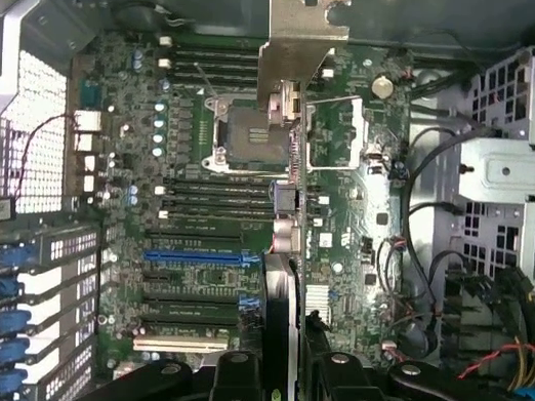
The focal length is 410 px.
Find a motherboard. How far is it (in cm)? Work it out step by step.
Pixel: (193, 158)
Edges: (93, 206), (399, 186)
Size in the image = sqrt((399 - 93)^2 + (206 - 186)^2) = 307 px
True size ≈ 28.8 cm
Depth = focal length * true size / size in the image = 410 * 28.8 / 307 = 38.5 cm
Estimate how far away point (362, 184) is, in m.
0.38
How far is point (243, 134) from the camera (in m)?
0.38
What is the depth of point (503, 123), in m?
0.34
